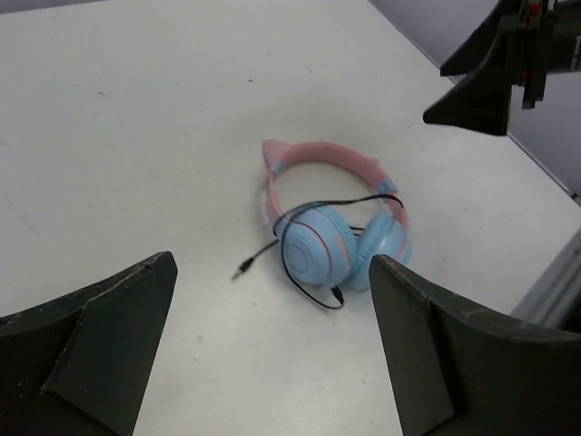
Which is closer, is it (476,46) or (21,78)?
(476,46)

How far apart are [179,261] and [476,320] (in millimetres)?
333

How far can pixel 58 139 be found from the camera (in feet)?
1.31

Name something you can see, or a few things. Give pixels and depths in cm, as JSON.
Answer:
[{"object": "headphones", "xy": [331, 245], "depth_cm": 35.1}]

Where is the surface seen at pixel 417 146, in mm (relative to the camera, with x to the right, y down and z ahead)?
(211, -118, 562)

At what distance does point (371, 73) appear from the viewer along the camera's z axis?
0.62 m

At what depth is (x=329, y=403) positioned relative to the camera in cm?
35.0

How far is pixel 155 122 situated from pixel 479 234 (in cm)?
47.3

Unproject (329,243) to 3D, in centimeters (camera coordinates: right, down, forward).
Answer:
(4.5, 2.2, 35.0)

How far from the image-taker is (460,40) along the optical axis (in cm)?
70.9

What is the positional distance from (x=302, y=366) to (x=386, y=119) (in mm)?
404

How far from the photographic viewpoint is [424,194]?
0.52 metres

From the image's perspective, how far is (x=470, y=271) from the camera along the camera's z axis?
0.48m

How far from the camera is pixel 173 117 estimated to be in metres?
0.46

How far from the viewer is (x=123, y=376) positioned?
104 mm

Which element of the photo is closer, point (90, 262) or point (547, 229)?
point (90, 262)

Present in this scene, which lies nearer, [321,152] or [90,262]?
[90,262]

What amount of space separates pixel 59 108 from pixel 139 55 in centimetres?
13.6
